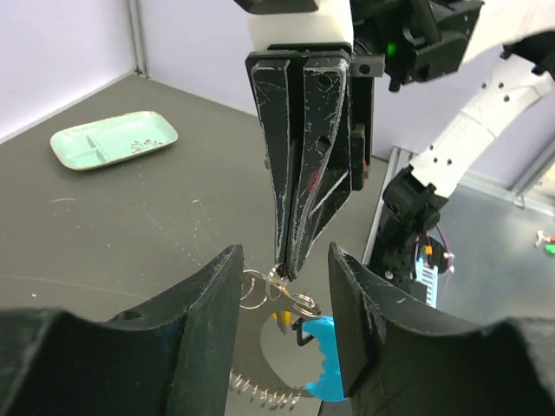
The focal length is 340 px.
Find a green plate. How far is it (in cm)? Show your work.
Location: (105, 142)
Opposite edges: (55, 154), (171, 126)
Size in pixels = sqrt((171 - 55)^2 + (154 - 126)^2) = 119 px
Real size ≈ 21.9 cm
Depth = focal length * real size / size in pixels = 340 * 21.9 / 119 = 62.6 cm
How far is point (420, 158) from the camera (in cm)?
50.1
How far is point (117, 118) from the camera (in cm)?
70.5
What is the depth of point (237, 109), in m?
0.849
